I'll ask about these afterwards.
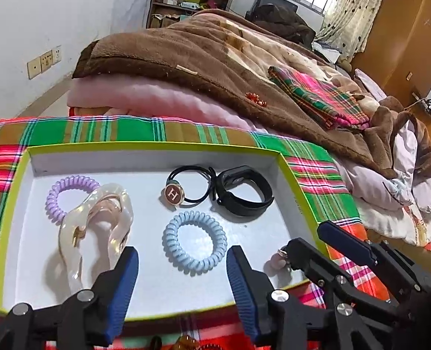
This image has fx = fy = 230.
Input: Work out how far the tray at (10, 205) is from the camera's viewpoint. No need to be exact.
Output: 125 millimetres
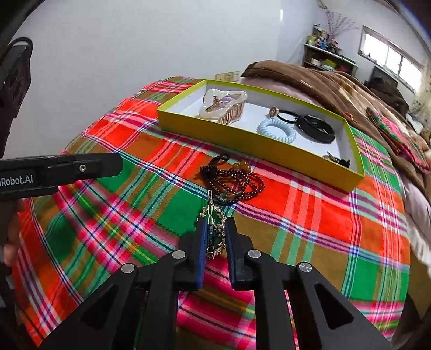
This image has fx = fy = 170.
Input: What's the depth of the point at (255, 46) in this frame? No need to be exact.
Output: 1031 millimetres
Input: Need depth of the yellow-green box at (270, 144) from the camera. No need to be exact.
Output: 166 millimetres
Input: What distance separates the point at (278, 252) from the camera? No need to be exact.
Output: 121 millimetres
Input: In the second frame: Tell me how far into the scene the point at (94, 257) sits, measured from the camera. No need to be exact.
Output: 111 millimetres
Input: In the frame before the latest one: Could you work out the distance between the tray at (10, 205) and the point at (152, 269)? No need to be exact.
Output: 130 millimetres
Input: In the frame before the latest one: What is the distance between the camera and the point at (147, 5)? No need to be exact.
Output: 1627 millimetres
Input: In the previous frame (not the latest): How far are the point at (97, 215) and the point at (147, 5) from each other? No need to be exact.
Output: 2224 millimetres
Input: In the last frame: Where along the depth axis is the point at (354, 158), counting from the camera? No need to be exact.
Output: 163 millimetres
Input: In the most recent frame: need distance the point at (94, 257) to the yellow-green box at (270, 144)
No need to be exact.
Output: 208 millimetres
